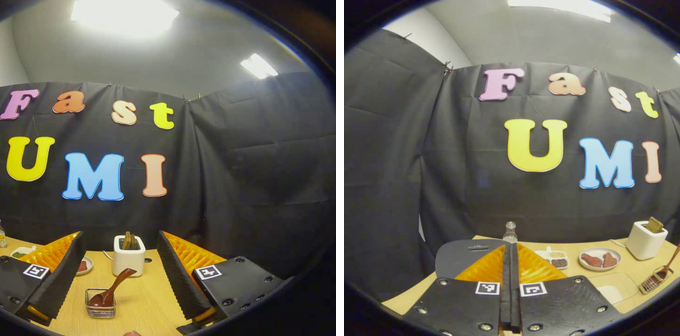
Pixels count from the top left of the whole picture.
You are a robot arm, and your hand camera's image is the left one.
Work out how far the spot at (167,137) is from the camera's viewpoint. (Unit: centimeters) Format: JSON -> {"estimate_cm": 111.7}
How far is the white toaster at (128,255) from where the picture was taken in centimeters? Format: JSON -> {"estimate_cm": 45.7}
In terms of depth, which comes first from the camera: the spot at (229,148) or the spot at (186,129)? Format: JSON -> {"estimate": "spot at (229,148)"}
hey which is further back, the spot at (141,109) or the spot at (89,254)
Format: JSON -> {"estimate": "spot at (141,109)"}
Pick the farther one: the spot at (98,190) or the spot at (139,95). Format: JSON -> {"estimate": "spot at (139,95)"}
